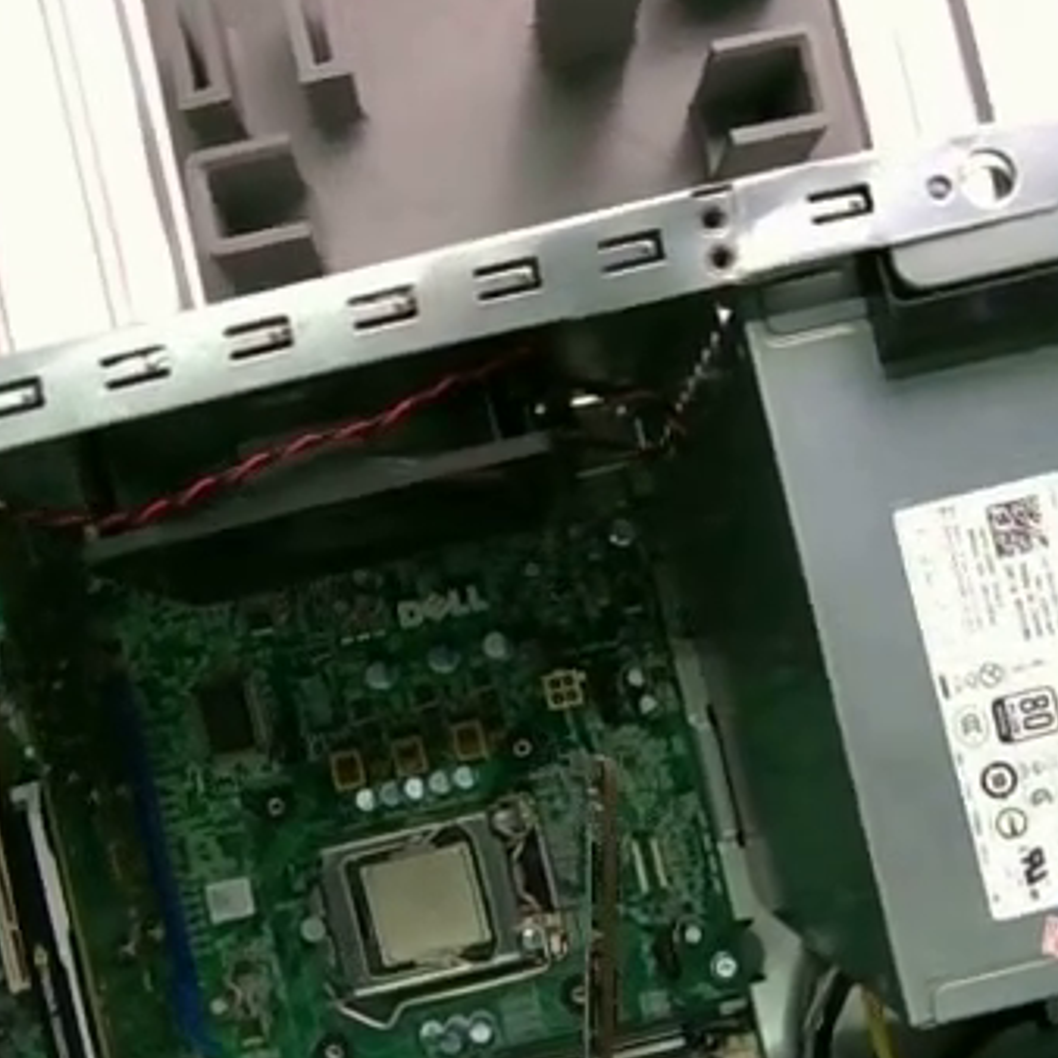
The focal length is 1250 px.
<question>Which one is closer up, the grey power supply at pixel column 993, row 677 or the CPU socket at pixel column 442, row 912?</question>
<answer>The grey power supply.</answer>
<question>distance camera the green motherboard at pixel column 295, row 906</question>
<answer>About 0.367m.</answer>
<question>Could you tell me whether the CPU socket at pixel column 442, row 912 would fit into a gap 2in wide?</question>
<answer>Nope.</answer>
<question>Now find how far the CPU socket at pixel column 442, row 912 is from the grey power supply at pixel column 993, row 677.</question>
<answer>About 0.186m.</answer>
